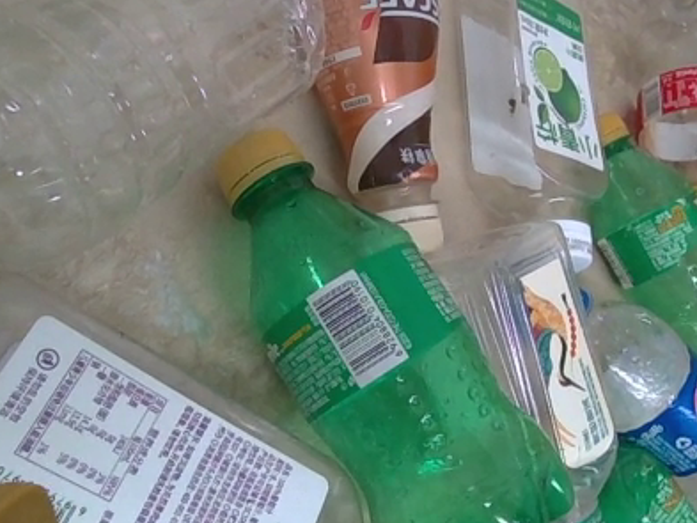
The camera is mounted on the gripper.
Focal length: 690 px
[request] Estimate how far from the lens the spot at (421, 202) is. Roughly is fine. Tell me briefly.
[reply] Maybe 269 millimeters.
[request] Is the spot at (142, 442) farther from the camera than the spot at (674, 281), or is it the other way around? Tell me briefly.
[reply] The spot at (674, 281), by depth.
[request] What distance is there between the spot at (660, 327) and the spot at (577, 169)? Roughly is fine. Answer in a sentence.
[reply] I get 85 millimeters.
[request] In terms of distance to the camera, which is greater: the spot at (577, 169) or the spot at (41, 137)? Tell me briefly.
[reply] the spot at (577, 169)
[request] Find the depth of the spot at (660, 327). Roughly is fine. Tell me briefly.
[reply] 320 millimeters or so.
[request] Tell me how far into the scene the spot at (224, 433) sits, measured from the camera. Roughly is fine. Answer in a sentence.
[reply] I'd say 189 millimeters.
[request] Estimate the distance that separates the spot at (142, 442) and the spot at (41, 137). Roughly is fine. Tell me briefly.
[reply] 78 millimeters or so.
